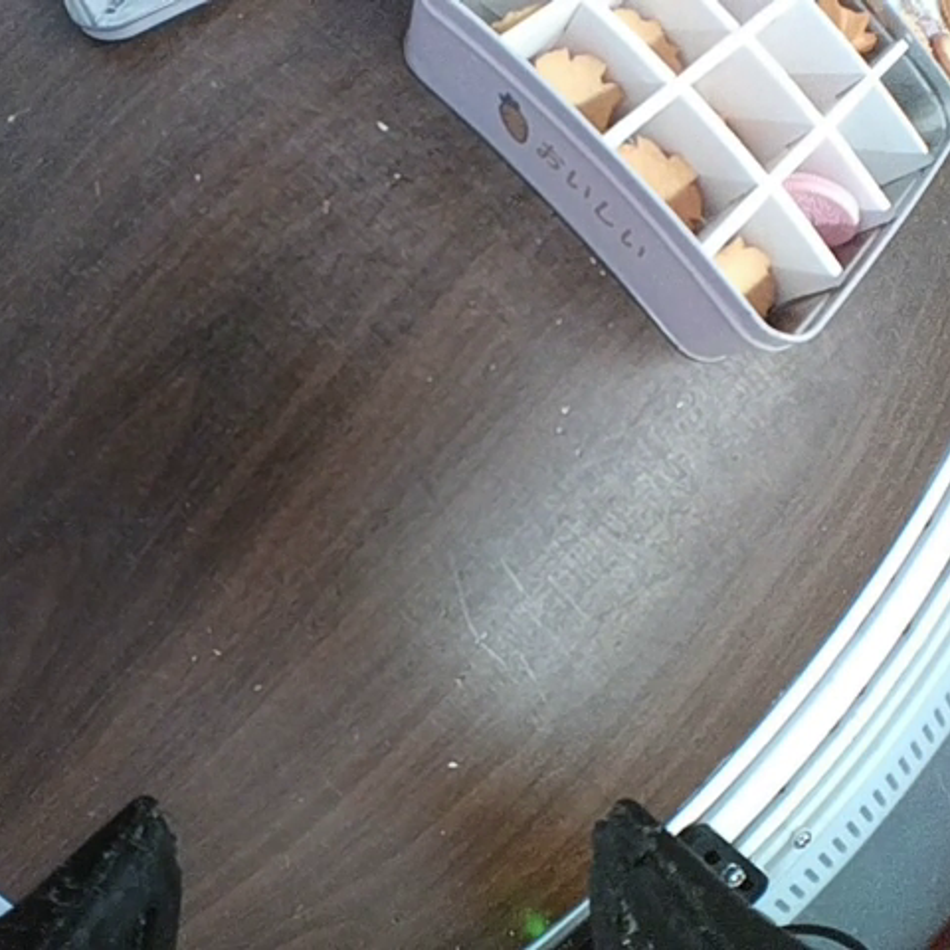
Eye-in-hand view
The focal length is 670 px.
State whether the golden cookie located at (578, 78) lies to the right or left of the pink cookie located at (828, 206) as seen in the image. Answer: Left
Say the robot moves its gripper 34 cm forward in the direction it's pointing. Would the fingertips end up short of where they'd be level with the pink cookie located at (828, 206)? (Y/N) Answer: N
Would the fingertips end up short of the golden cookie located at (578, 78) if the gripper moved forward exactly 8 cm? (Y/N) Answer: Y
Can you tell me whether the gripper should move up or down in the image to get closer to the pink cookie located at (828, 206)? Answer: Up
